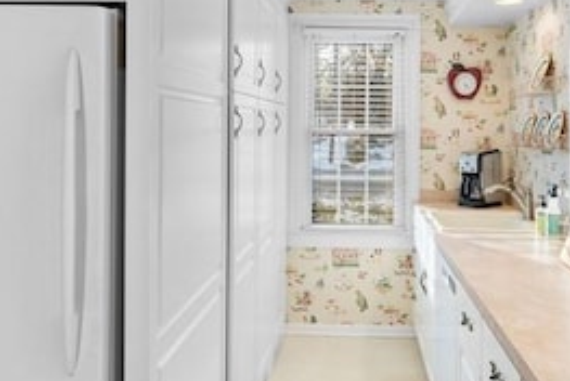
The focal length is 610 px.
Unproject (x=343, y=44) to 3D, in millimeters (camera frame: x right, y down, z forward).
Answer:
(418, -1026, 4163)

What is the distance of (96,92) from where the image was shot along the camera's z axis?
1530 millimetres

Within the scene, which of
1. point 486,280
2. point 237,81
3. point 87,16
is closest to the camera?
point 87,16

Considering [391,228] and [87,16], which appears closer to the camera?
[87,16]

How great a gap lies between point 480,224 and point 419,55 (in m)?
1.43

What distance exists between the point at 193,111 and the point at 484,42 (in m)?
2.73

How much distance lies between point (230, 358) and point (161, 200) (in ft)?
3.64

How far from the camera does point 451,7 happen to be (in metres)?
3.71

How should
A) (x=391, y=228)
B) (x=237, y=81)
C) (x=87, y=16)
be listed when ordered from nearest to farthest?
1. (x=87, y=16)
2. (x=237, y=81)
3. (x=391, y=228)

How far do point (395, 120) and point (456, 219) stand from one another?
1.13 metres

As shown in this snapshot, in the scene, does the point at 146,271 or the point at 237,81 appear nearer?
the point at 146,271

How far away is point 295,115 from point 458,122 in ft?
3.65

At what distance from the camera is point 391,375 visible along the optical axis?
141 inches

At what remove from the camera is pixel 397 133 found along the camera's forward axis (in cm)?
419

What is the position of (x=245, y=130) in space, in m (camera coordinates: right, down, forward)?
(-0.16, -0.28, 2.76)

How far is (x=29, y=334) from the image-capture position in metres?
1.62

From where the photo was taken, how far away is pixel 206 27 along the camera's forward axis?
81.3 inches

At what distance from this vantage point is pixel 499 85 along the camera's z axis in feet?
13.2

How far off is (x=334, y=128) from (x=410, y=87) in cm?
60

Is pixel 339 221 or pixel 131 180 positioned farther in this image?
pixel 339 221

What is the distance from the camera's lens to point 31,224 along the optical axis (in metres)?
1.59

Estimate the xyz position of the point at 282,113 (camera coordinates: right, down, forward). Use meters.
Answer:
(0.00, -0.49, 3.82)

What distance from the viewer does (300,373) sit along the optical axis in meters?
3.66
